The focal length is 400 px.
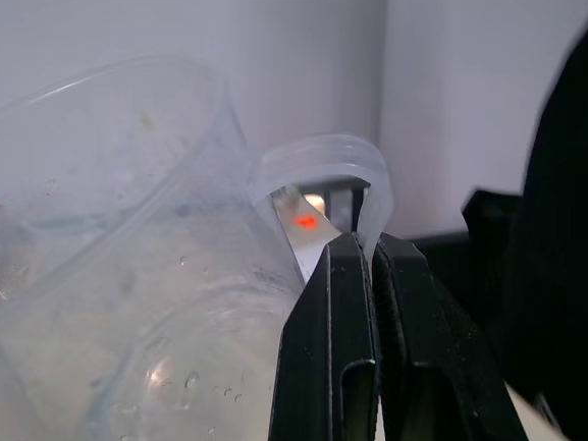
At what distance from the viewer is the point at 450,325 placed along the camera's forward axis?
6.3 centimetres

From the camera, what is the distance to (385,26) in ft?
2.72

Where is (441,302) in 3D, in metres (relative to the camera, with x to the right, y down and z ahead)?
(0.025, 0.014, 0.066)

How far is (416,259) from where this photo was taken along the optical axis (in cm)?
7.5

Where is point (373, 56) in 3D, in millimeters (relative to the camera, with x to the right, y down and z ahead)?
(168, -345, 834)

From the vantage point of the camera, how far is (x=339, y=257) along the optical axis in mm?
76

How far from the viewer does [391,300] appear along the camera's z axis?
0.219 feet

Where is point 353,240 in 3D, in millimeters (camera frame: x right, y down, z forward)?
(13, 4, 86)

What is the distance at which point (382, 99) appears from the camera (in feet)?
2.81

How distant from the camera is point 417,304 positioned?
6.5 cm

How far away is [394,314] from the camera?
64mm

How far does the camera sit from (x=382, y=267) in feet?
0.25
